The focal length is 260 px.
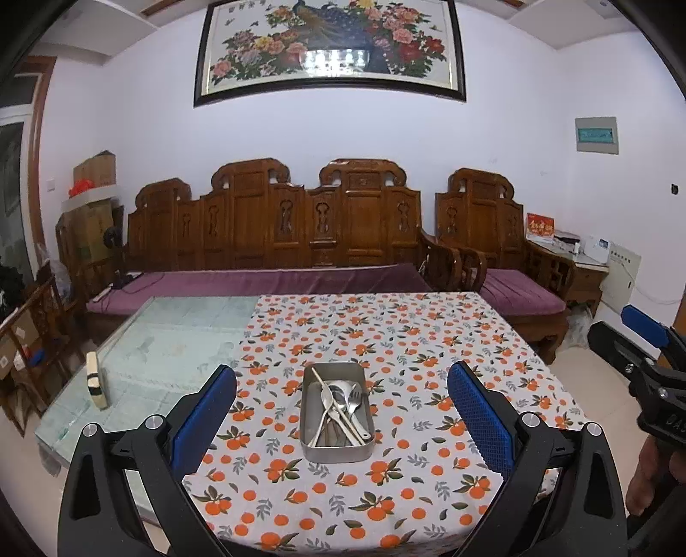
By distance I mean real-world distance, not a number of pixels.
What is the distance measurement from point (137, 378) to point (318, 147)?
4.879 feet

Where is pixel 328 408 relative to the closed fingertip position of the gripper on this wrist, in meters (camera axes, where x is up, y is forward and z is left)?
(-0.178, 0.315, 0.025)

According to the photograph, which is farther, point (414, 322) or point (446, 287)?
point (446, 287)

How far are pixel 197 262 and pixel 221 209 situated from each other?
38.2 cm

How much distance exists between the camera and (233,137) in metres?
1.372

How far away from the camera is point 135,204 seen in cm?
145.6

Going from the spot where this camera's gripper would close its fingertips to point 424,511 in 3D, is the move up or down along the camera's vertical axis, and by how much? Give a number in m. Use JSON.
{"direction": "down", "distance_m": 0.294}

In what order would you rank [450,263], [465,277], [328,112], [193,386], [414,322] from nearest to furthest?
[193,386] → [414,322] → [450,263] → [465,277] → [328,112]

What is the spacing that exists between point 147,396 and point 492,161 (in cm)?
209.8

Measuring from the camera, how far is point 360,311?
0.846 m

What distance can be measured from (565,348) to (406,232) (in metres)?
1.402

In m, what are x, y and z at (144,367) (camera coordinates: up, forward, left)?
(-0.207, 0.550, 0.541)

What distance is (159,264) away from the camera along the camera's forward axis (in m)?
1.537

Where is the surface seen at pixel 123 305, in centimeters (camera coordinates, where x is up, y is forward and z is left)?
(-7.6, 105.6, 117.8)

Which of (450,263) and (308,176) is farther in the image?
(308,176)

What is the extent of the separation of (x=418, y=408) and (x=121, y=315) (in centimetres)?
142.6

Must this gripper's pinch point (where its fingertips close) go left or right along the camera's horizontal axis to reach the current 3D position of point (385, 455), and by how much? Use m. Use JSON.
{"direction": "right", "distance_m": 0.073}

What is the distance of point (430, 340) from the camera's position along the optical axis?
68.9 cm

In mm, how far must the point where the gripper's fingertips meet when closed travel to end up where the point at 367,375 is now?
472

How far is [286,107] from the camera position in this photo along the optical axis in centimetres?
131.2

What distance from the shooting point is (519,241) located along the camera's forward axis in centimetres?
152.6

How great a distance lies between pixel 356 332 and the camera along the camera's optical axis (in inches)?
28.98

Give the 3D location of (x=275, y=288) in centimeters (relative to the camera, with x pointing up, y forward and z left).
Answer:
(1.5, 127.1, 33.2)

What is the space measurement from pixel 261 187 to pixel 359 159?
0.614 metres

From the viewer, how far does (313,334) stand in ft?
2.383

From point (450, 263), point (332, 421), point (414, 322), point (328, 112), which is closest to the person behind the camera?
point (332, 421)
